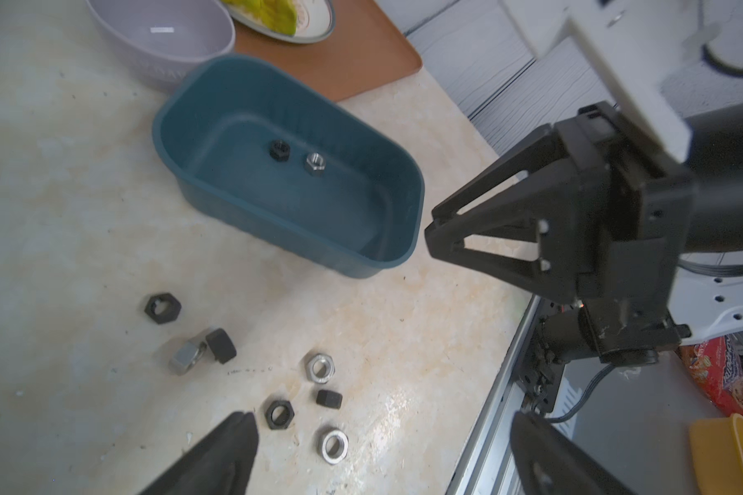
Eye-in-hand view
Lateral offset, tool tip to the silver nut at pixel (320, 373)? left: 5.0 cm
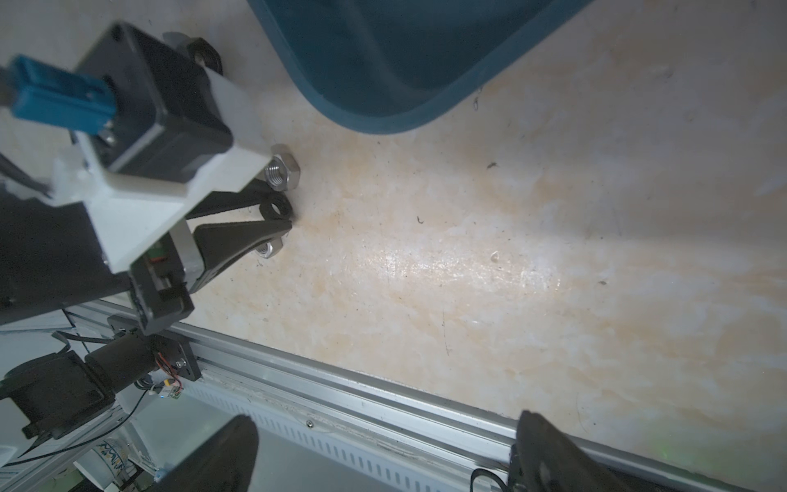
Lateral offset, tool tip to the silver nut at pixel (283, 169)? left: 7.8 cm
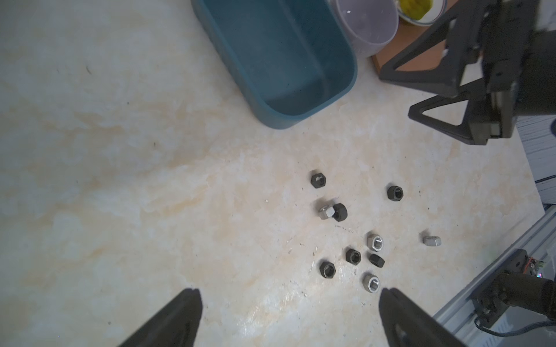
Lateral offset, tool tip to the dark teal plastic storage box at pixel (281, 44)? left: 0.5 cm
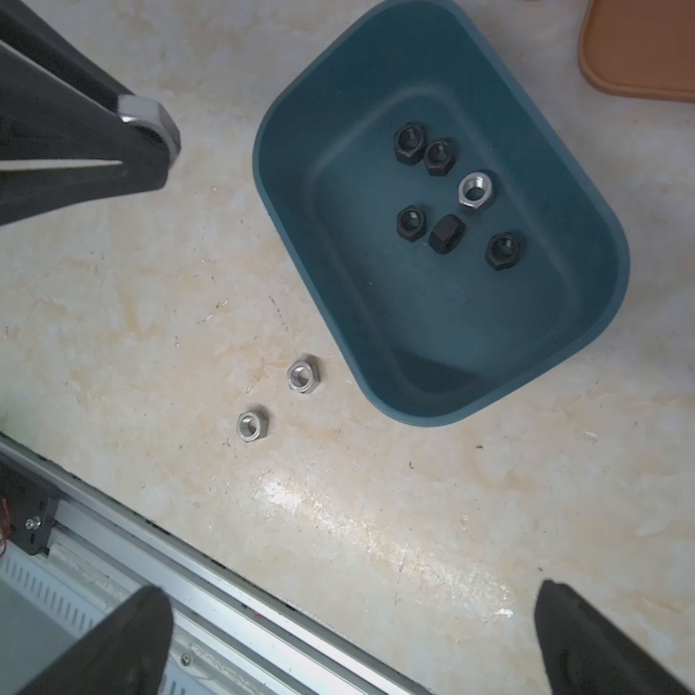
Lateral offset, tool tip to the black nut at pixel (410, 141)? right: 4.1 cm
